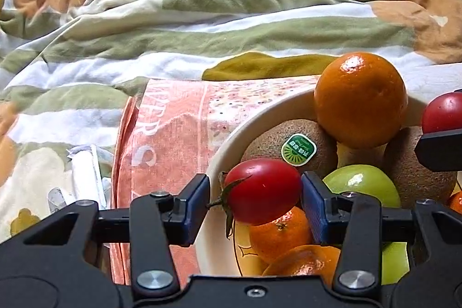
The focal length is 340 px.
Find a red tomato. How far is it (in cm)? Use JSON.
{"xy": [262, 190], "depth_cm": 14.3}
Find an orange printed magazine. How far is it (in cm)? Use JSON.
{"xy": [165, 125], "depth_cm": 27.2}
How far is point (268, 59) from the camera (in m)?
0.572
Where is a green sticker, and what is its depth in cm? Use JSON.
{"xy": [292, 150], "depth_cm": 20.0}
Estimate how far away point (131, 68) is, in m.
0.612
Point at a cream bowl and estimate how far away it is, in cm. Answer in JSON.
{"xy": [221, 162], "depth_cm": 21.2}
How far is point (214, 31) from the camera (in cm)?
65.0
